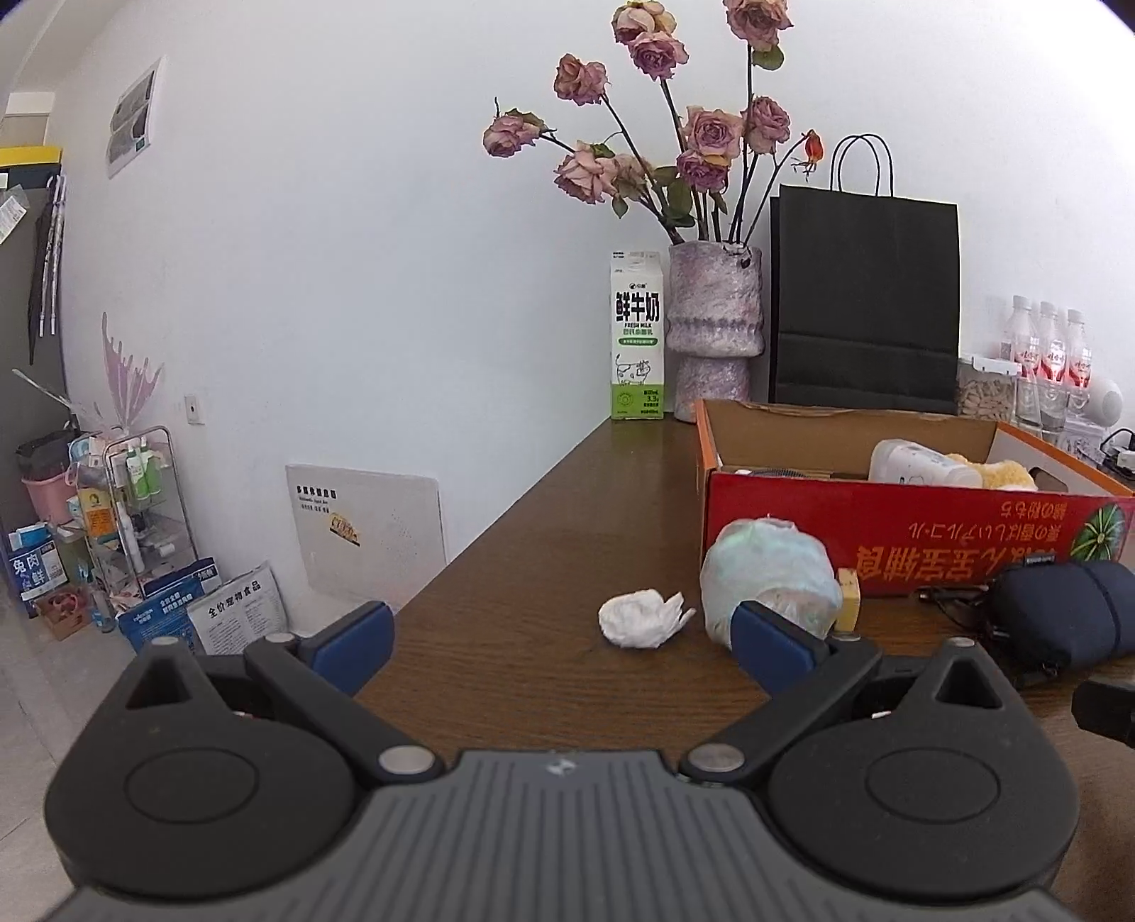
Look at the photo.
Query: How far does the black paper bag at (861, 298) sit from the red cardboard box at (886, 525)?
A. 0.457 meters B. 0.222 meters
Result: A
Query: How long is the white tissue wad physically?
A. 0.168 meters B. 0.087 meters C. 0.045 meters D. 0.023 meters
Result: C
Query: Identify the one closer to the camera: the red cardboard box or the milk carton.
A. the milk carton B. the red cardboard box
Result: B
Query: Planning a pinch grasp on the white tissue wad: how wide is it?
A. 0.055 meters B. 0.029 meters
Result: B
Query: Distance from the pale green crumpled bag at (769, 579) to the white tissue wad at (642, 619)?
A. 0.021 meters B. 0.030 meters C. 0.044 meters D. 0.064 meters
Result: D
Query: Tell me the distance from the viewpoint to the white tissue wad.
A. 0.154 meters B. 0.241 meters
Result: B
